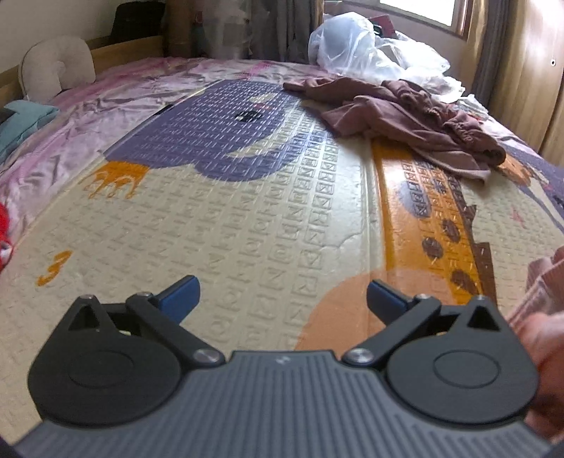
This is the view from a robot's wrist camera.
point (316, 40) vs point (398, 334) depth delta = 882 mm
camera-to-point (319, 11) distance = 1207 mm
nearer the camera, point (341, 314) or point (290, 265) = point (341, 314)
